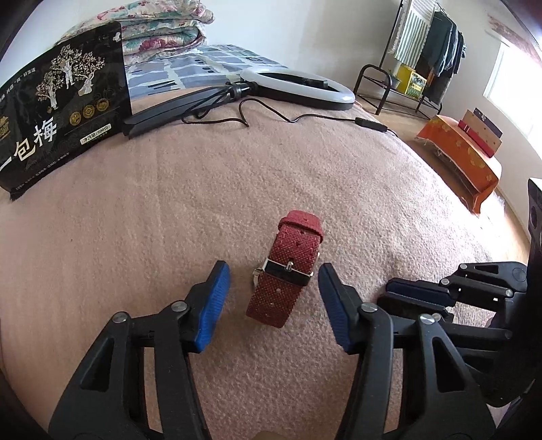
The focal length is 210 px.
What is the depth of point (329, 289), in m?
0.096
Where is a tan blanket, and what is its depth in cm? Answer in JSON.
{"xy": [134, 222], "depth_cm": 13.4}
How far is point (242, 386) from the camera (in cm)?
8.3
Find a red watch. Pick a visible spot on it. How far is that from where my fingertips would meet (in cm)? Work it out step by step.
Where the fingertips would meet: at (271, 267), depth ≈ 13.1 cm
Red watch: at (285, 272), depth ≈ 8.0 cm
Forward = object depth - fingertip depth = 8.0 - 13.1 = -5.1 cm
Right of the fingertips ≈ 0.6 cm
Down from the fingertips ≈ -1.2 cm
Distance = √(forward² + right² + down²) = √((-5.1)² + 0.6² + (-1.2)²) = 5.3 cm
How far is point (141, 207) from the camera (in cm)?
14.3
